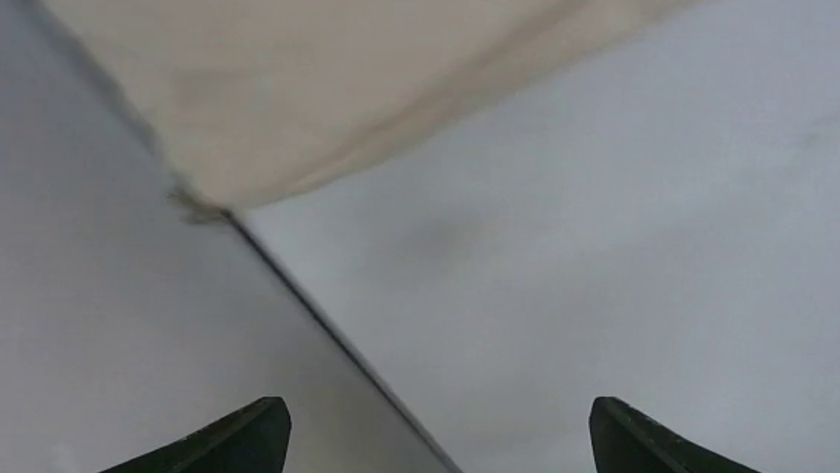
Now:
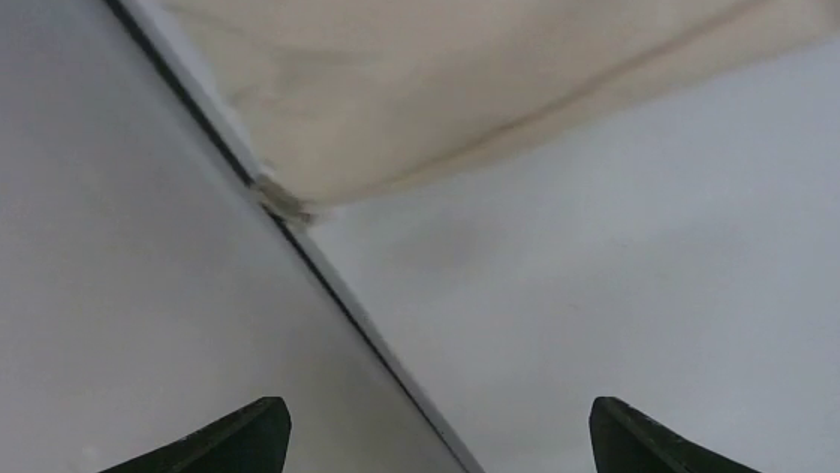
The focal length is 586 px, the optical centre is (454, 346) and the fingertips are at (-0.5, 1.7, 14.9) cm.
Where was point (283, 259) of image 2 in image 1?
[242, 260]
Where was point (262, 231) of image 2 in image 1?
[219, 234]
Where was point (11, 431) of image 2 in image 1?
out of view
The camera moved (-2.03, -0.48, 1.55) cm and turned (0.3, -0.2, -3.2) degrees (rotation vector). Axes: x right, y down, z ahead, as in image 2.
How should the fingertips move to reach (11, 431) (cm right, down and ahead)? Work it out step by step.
Same point in image 1: out of view, so can't triangulate
Depth ≈ 19.3 cm
Right of the camera ≈ -14.8 cm
Down from the camera ≈ 2.8 cm
Offset = (right, down, depth) - fingertips = (-14.8, 2.8, 19.3) - (-0.5, 1.7, 14.9) = (-14.3, 1.1, 4.4) cm
Between the fingers? no
